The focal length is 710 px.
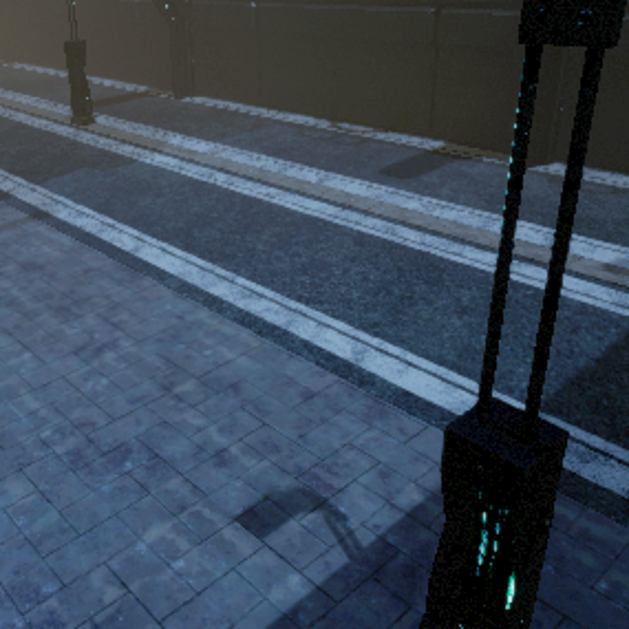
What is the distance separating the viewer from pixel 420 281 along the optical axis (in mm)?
11551

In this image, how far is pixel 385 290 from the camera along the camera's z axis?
11262 millimetres

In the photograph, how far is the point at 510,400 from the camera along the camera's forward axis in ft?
29.3

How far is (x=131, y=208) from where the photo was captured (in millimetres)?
14207

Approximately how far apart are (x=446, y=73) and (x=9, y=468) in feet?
46.8

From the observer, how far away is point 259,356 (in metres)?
9.50

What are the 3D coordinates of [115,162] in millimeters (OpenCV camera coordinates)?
(-5057, -3889, 17047)

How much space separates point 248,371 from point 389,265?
12.5ft

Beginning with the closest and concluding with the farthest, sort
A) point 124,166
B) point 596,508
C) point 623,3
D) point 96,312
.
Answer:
point 623,3 < point 596,508 < point 96,312 < point 124,166

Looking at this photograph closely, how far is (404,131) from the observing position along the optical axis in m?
19.2

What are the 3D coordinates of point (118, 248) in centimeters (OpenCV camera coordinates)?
(-363, -123, 1244)

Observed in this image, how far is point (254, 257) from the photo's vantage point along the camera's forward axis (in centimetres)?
1222

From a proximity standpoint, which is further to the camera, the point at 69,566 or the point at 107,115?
the point at 107,115

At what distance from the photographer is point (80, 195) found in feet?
48.9

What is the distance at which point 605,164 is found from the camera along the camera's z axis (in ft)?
53.3

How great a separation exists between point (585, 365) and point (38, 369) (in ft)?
22.6

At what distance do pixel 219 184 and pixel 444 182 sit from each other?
15.6 ft

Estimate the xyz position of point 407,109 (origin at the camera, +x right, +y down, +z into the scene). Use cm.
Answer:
(221, -534, 1872)

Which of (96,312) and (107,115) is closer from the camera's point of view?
(96,312)

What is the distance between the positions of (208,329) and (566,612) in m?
5.45

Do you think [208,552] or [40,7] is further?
[40,7]

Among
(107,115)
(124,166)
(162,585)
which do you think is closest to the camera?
(162,585)

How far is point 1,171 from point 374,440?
12898 millimetres
